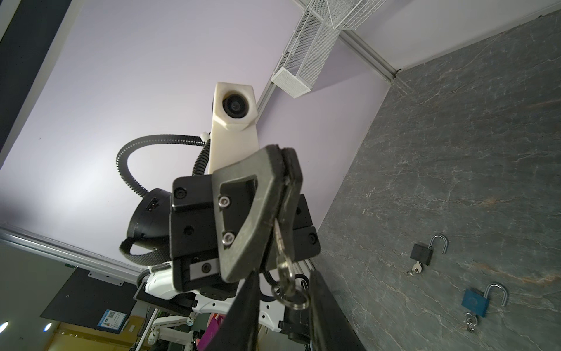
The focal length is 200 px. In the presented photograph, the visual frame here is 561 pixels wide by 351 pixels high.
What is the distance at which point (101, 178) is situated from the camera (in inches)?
24.05

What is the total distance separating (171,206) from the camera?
131mm

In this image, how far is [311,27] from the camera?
0.664m

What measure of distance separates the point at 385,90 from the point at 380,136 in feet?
0.716

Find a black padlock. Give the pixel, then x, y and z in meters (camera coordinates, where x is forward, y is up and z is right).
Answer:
[421,254], at (0.377, -0.153, 0.265)

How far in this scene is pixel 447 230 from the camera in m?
0.364

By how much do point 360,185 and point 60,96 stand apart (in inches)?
36.65

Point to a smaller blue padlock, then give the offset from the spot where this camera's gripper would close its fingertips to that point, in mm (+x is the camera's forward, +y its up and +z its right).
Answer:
(475, 302), offset (190, -130, 278)

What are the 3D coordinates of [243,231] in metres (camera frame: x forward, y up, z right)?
(0.098, -0.029, -0.020)

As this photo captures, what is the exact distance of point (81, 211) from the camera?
60.8cm

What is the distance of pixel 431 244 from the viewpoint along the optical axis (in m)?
0.375

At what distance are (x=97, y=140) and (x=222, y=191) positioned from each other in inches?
28.22

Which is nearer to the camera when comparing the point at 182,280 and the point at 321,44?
the point at 182,280

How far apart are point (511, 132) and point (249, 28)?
0.709m

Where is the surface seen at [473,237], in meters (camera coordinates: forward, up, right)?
(0.326, -0.106, 0.315)

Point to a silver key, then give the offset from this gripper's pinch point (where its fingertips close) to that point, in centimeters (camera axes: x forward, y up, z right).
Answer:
(283, 261), offset (-0.8, 1.3, 0.1)

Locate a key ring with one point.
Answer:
(290,299)

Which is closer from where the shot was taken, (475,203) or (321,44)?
(475,203)

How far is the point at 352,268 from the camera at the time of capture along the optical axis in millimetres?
515

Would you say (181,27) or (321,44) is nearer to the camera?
(321,44)

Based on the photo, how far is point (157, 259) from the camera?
0.612ft
